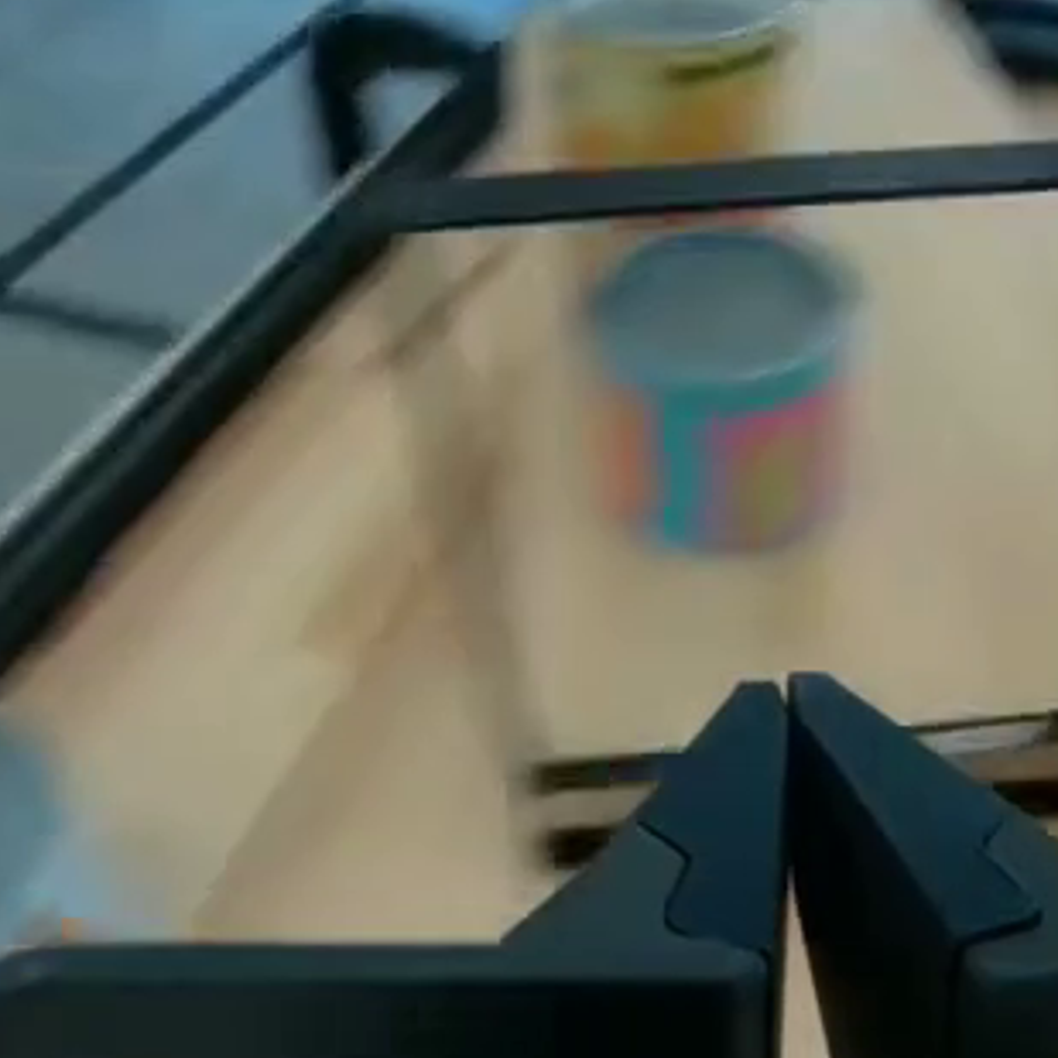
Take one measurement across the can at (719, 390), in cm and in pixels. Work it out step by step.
True span ≈ 5.5 cm
Edge pixels: (604, 390), (840, 390)
Apparent span = 840 − 604 = 236 px
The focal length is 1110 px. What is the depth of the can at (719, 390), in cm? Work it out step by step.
Distance from the camera = focal length × true span ÷ apparent span = 1110 × 5.5 ÷ 236 = 25.9 cm
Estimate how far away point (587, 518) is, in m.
0.291
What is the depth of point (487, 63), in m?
0.507
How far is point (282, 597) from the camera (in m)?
0.336
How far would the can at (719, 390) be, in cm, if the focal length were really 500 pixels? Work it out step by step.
Distance from the camera = focal length × true span ÷ apparent span = 500 × 5.5 ÷ 236 = 11.7 cm
